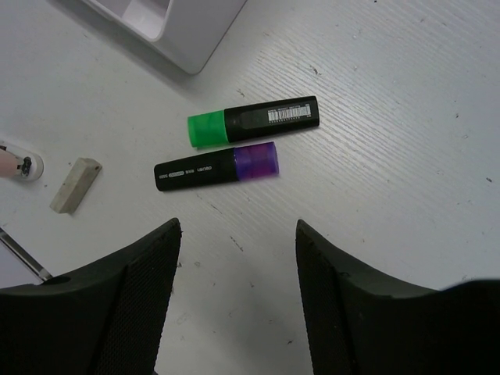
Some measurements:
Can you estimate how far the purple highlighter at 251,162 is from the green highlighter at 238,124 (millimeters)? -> 31 mm
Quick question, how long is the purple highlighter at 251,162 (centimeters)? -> 10.4 cm
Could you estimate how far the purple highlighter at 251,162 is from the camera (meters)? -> 0.239 m
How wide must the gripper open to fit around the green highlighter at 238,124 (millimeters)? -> 25 mm
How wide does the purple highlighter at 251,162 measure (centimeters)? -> 2.5 cm
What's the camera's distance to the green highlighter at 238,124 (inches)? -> 9.4 in
